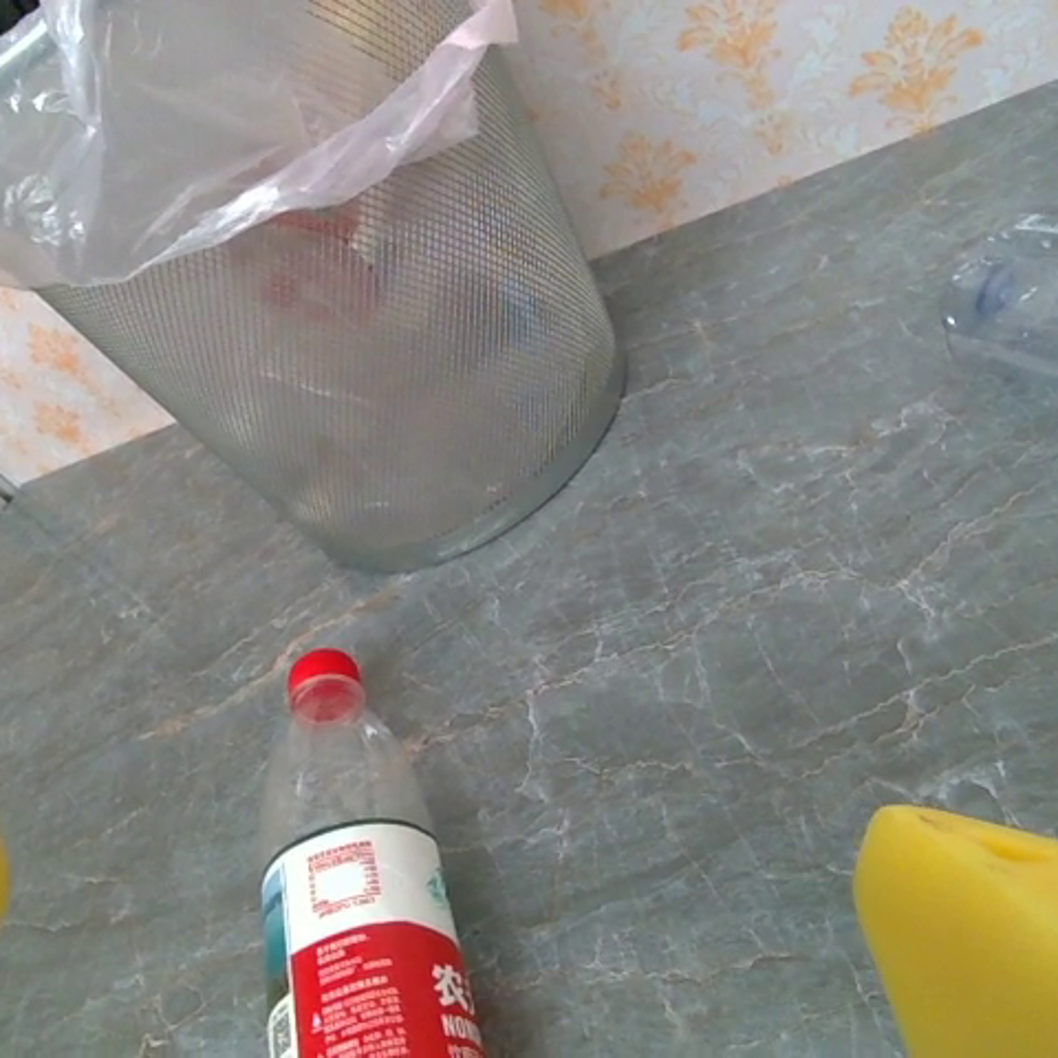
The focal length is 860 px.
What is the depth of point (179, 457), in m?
0.70
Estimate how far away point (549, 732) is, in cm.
33.9
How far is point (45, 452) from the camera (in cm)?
84.3
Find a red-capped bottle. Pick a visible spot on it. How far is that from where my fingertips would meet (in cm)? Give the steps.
Where the fingertips would meet: pixel (431, 845), depth: about 9.3 cm
Red-capped bottle: pixel (366, 975), depth: about 24.9 cm
Ahead = object depth - fingertip depth = 24.9 - 9.3 = 15.6 cm
Right of the fingertips: about -1.8 cm
Down from the fingertips: about 9.7 cm
Total distance = sqrt(ahead^2 + right^2 + down^2) = sqrt(15.6^2 + (-1.8)^2 + 9.7^2) = 18.5 cm
